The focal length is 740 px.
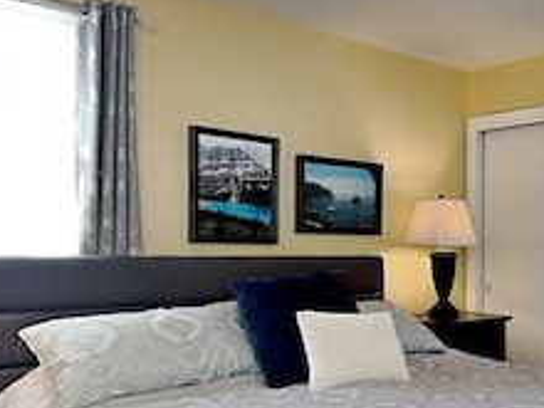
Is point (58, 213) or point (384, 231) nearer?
point (58, 213)

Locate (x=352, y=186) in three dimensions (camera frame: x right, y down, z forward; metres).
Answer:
(0.49, -0.11, 4.51)

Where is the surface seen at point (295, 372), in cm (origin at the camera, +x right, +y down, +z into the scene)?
(9, 65, 288)

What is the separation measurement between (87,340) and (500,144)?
316 cm

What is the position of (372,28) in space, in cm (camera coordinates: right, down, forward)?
(59, -99, 435)

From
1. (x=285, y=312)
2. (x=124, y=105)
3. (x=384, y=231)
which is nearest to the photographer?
(x=285, y=312)

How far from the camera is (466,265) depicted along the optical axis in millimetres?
5092

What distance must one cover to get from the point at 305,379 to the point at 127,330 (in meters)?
0.67

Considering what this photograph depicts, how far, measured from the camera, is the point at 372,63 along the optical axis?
466 cm

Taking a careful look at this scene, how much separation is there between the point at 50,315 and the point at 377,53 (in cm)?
246

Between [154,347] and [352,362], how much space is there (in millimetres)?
720

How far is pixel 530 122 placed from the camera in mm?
4693

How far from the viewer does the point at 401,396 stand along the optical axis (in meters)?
2.51

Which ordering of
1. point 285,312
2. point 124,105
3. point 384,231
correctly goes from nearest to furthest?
point 285,312
point 124,105
point 384,231

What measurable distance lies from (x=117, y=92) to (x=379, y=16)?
4.67ft

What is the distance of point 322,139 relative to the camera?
442cm

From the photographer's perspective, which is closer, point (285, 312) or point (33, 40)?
point (285, 312)

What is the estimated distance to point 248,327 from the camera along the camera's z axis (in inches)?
121

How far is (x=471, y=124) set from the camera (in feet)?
16.7

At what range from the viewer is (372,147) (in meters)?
4.64

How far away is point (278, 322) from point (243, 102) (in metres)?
1.51

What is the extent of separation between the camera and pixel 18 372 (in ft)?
10.7

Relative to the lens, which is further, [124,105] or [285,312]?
[124,105]
